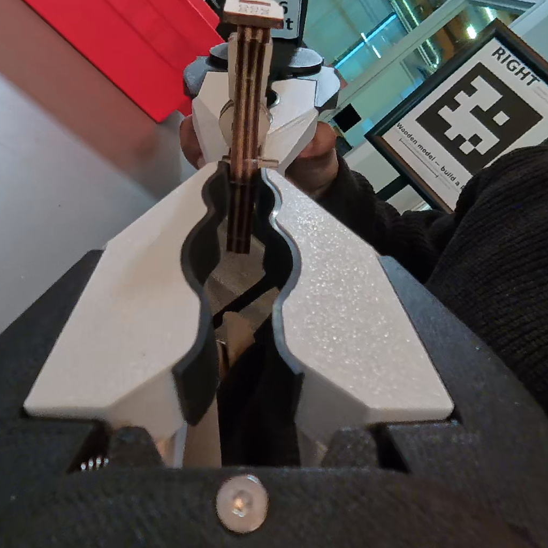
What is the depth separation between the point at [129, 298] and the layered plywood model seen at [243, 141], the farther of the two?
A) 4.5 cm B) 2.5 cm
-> A
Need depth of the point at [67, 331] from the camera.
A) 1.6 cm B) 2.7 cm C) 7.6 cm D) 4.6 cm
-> C
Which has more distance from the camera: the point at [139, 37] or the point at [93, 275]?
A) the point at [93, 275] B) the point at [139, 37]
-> B
